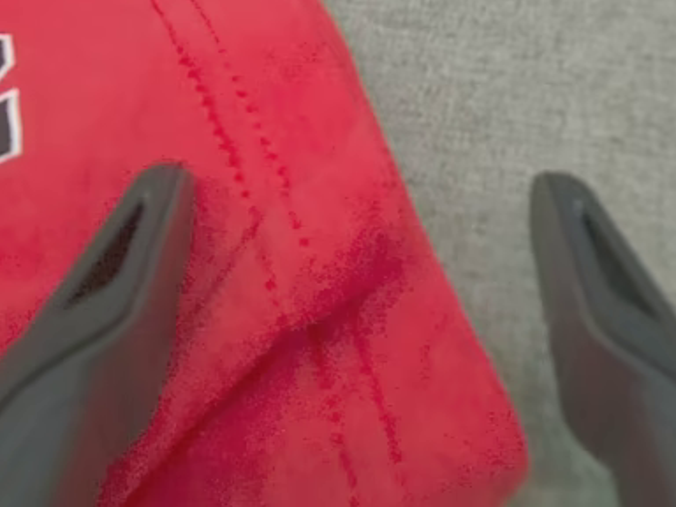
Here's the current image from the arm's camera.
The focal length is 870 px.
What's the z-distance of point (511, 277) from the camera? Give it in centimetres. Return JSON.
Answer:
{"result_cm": 12.6}
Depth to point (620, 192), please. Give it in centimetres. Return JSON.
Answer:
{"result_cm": 13.2}
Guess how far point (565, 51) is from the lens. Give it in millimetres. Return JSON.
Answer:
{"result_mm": 148}
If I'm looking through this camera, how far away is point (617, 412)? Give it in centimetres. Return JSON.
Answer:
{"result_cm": 7.9}
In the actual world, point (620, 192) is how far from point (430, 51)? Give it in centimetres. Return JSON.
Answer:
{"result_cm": 4.2}
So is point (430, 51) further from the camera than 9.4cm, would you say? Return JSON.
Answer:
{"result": true}
